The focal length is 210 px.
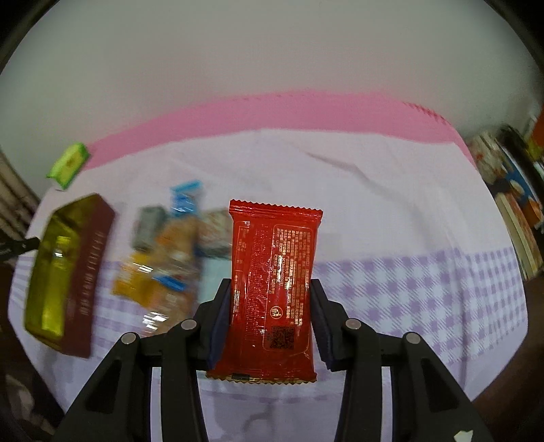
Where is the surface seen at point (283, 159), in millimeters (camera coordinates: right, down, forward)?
(17, -103, 286)

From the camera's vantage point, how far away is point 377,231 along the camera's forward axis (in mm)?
215

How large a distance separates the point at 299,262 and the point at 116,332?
22.3 centimetres

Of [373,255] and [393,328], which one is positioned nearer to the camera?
[393,328]

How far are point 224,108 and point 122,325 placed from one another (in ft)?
1.43

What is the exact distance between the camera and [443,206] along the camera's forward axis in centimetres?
22.5

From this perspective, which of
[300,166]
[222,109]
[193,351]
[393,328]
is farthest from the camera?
[222,109]

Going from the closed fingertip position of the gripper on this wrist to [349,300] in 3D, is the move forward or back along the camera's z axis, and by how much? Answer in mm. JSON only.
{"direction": "forward", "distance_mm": 51}

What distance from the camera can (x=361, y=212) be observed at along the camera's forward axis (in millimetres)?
229

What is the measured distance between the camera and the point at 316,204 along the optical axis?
240mm

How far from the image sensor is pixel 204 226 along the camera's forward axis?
208 millimetres

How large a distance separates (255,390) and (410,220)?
0.829 ft

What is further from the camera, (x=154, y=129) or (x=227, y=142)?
(x=154, y=129)

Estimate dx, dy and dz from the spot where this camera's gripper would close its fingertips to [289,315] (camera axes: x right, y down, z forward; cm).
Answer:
(0.8, 0.6, -3.0)

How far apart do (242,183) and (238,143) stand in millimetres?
96

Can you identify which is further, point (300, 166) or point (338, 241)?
point (300, 166)

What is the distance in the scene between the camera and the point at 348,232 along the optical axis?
21.7 centimetres

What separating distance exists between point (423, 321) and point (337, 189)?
0.607 feet

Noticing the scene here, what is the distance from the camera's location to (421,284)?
17.8 centimetres

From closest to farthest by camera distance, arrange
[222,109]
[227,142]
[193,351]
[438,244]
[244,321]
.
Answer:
[193,351], [244,321], [438,244], [227,142], [222,109]

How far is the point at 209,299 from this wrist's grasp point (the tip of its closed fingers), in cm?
9.1

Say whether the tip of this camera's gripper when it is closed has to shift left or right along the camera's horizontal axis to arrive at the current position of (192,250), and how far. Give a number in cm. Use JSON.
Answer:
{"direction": "left", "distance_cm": 7.2}

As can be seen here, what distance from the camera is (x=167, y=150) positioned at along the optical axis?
0.33 metres

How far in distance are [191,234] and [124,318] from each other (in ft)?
0.43

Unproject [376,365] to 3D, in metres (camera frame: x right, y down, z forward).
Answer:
(0.034, 0.043, 0.052)

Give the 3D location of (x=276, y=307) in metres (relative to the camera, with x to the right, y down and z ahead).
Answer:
(0.003, 0.038, 0.101)

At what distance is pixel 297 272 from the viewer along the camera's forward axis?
10.8cm
